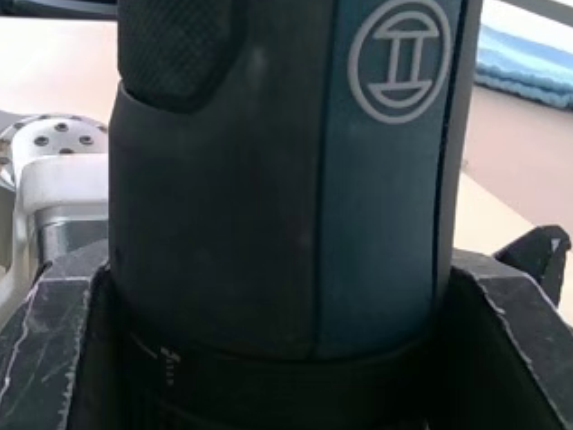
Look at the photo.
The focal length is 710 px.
<question>For the spot at pixel 60,179 and the spot at pixel 362,416, whose distance to the camera is larger? Answer in a sentence.</question>
<answer>Between the spot at pixel 362,416 and the spot at pixel 60,179, the one that lies farther from the camera is the spot at pixel 60,179.</answer>
<question>For the spot at pixel 181,197 and the spot at pixel 555,100, whose distance to the camera is larger? Answer in a sentence.</question>
<answer>Between the spot at pixel 555,100 and the spot at pixel 181,197, the one that lies farther from the camera is the spot at pixel 555,100.</answer>
<question>Tell me the distance from the viewpoint to the spot at pixel 366,35. Answer in a sentence.</question>
<answer>The spot at pixel 366,35 appears at a camera distance of 6.1 cm.</answer>
<question>How far off is the spot at pixel 165,282 from whoever took this picture? Answer in a sentence.</question>
<answer>The camera sees the spot at pixel 165,282 at a depth of 7.1 cm.</answer>
<question>what depth is the spot at pixel 391,293 at
Answer in a sentence.</question>
<answer>The z-distance from the camera to the spot at pixel 391,293 is 7.2 cm.</answer>
<question>Please compute the straight-line distance between the spot at pixel 181,197 and the spot at pixel 555,100. Answer in a sentence.</question>
<answer>In the real scene, the spot at pixel 181,197 and the spot at pixel 555,100 are separated by 68.2 cm, point to point.</answer>
